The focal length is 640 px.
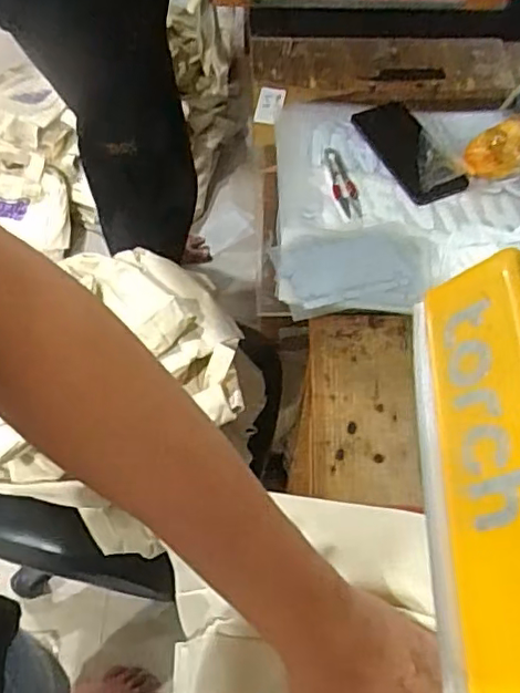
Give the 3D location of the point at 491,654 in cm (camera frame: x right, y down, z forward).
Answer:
(5.6, 7.4, 15.5)

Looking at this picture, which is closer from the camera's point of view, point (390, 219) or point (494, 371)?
point (494, 371)

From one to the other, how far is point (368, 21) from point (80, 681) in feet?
3.887

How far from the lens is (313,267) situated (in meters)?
0.680

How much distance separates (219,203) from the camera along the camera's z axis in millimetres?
1822

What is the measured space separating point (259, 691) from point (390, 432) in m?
0.290

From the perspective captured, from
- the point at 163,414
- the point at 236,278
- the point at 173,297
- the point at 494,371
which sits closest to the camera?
the point at 494,371

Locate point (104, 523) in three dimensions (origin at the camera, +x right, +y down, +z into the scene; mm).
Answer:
(-215, 244, 881)

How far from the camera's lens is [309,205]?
2.401 ft

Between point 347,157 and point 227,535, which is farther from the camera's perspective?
point 347,157

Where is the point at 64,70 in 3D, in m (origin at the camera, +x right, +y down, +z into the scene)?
(-0.316, -0.447, 1.020)

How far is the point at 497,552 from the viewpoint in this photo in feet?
0.537

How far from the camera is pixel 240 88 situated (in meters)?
1.700

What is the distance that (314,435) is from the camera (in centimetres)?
60.3

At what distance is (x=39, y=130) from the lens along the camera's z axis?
1.646 metres

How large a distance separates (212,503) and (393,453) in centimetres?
31.7

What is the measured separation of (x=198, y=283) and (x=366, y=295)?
1.107 ft

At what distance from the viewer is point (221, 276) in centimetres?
164.4

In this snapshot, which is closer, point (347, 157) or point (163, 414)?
point (163, 414)

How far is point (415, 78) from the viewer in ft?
2.850

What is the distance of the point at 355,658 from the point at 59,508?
0.642 m

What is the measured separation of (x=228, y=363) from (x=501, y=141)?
424 millimetres

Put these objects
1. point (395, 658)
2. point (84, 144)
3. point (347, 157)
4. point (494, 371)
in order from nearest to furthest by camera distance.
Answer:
point (494, 371)
point (395, 658)
point (347, 157)
point (84, 144)
